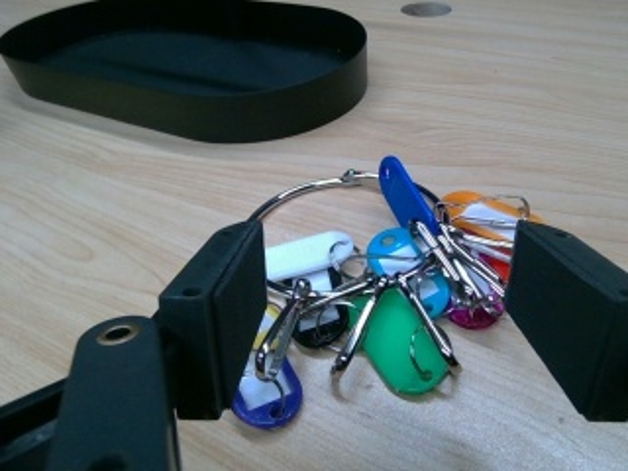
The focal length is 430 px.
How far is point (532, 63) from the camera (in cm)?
31.2
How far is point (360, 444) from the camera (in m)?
0.123
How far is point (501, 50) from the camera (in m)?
0.333
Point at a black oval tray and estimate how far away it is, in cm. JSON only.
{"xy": [222, 71], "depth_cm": 32.3}
